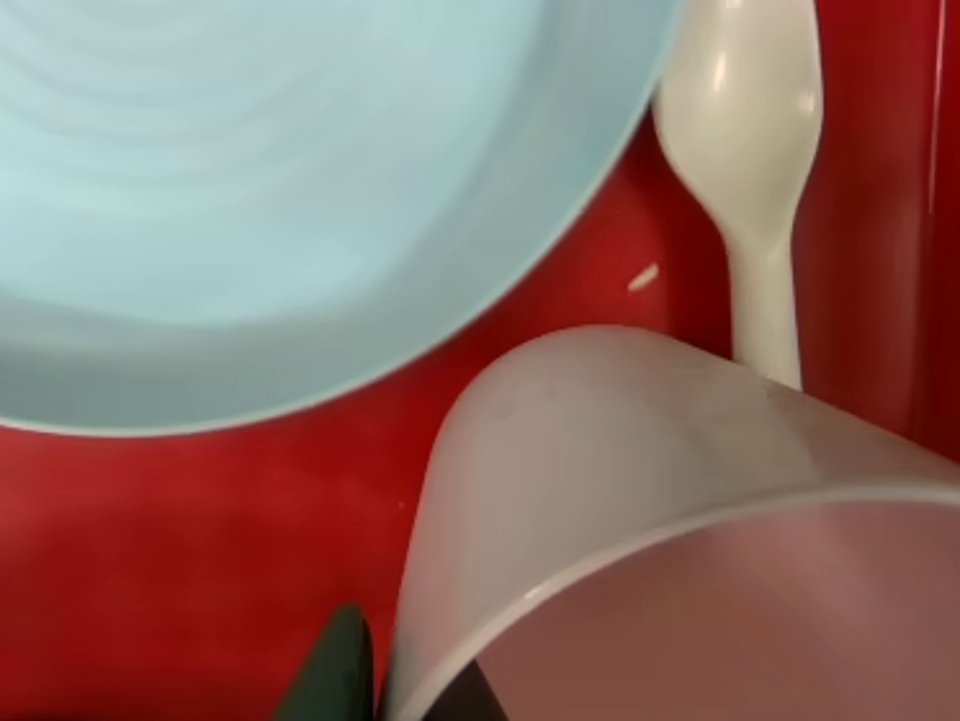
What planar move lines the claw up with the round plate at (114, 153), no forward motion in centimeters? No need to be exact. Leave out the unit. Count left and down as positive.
+5, -4
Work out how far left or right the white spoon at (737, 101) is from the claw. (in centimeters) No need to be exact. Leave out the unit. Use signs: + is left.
-6
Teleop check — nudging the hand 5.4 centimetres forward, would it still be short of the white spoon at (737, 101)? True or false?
True
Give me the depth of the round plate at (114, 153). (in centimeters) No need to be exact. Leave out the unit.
15
